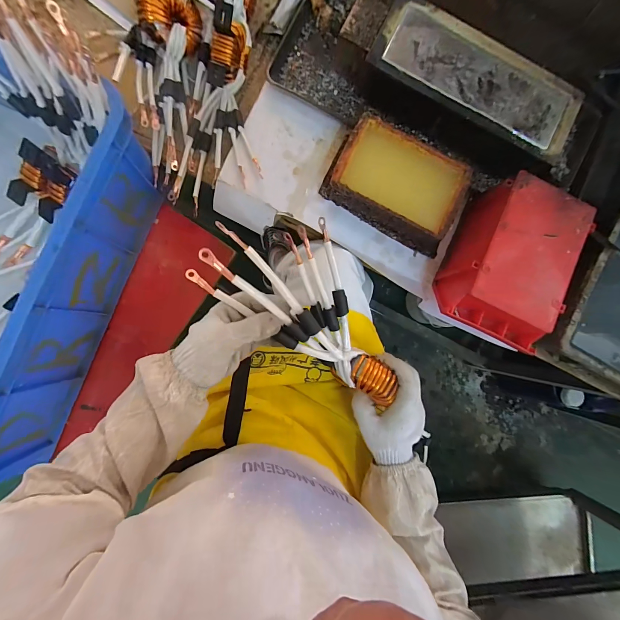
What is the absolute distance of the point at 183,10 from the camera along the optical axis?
1.573 feet

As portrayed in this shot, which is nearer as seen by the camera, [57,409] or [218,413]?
[218,413]

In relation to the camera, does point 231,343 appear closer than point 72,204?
Yes

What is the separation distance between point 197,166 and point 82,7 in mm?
353

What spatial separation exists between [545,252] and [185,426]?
52.6 cm

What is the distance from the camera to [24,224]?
1.744ft

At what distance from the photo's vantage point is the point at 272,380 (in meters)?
0.441

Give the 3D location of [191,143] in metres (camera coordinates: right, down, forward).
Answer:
(-0.200, -0.283, 0.518)

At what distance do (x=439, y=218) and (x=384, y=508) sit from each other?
16.49 inches

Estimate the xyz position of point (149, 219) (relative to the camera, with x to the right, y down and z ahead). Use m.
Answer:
(-0.293, -0.164, 0.557)

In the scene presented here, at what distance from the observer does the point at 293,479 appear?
277 mm

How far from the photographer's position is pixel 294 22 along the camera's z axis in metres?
0.531

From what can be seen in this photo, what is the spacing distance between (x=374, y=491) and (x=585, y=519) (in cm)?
149.4

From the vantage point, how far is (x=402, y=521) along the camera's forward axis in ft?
1.178

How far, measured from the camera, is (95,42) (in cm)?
52.8

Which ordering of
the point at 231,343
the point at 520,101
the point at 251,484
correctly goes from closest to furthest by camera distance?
1. the point at 251,484
2. the point at 231,343
3. the point at 520,101

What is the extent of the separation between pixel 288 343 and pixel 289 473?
12.9 centimetres

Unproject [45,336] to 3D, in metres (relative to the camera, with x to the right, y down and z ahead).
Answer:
(-0.367, 0.037, 0.424)

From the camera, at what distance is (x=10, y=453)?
0.442m

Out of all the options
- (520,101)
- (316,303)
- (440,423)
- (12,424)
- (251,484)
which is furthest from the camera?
(440,423)

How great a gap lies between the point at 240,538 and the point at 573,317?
1.873 ft

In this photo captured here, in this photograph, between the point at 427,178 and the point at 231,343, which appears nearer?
the point at 231,343

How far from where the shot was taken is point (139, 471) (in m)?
0.325
